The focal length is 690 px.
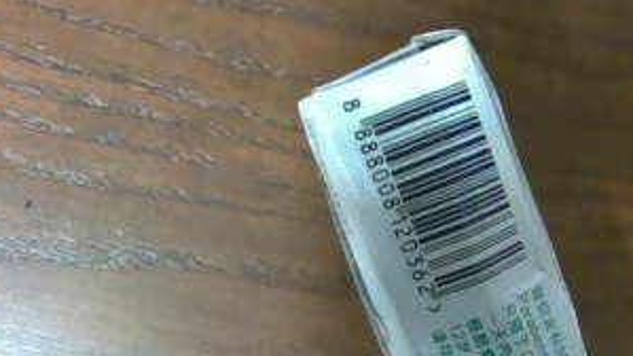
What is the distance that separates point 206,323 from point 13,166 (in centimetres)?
4.5

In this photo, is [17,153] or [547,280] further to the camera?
[17,153]

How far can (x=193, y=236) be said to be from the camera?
139 millimetres

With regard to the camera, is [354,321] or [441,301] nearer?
[441,301]

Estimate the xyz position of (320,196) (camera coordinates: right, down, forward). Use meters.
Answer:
(0.002, 0.004, 0.139)

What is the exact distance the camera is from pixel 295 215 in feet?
0.46

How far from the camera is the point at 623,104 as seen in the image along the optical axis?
14.0 centimetres

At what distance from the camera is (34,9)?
13.6 centimetres

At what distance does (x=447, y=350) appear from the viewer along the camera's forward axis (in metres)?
0.09

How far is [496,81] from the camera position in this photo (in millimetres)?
139

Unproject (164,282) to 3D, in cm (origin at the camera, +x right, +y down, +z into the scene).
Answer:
(-2.8, 2.0, 13.9)

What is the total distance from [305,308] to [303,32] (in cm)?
5.5

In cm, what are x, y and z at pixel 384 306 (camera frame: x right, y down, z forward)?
(0.9, 1.7, 9.2)

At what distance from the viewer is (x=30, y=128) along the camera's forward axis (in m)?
0.14

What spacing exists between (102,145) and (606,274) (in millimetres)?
106

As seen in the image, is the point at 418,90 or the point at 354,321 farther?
the point at 354,321

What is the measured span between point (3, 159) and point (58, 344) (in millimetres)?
36

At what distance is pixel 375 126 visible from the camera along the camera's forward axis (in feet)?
0.29

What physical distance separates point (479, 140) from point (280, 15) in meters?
0.06

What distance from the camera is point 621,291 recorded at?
5.58 inches
